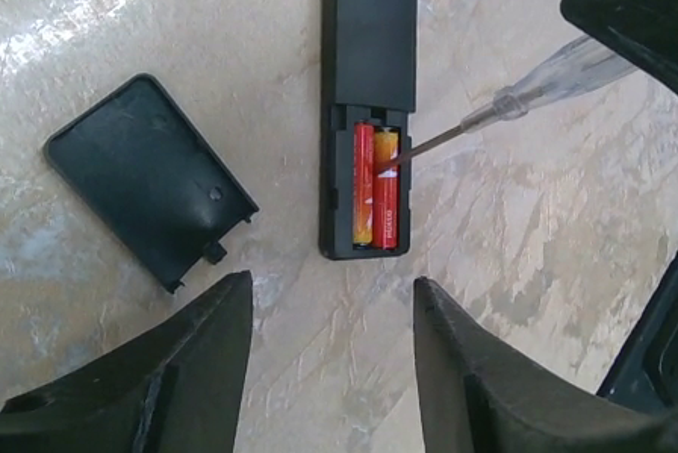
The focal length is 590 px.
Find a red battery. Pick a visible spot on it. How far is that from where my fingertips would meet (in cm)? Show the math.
Where the fingertips would meet: pixel (331, 292), depth: about 14.8 cm
Red battery: pixel (362, 129), depth: about 21.4 cm
Forward = object depth - fingertip depth = 21.4 - 14.8 = 6.6 cm
Right of the fingertips: about 0.8 cm
Down from the fingertips: about -4.8 cm
Straight-line distance = sqrt(forward^2 + right^2 + down^2) = sqrt(6.6^2 + 0.8^2 + (-4.8)^2) = 8.2 cm
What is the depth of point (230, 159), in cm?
19.5
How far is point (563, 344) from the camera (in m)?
0.302
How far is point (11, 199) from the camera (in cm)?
15.8
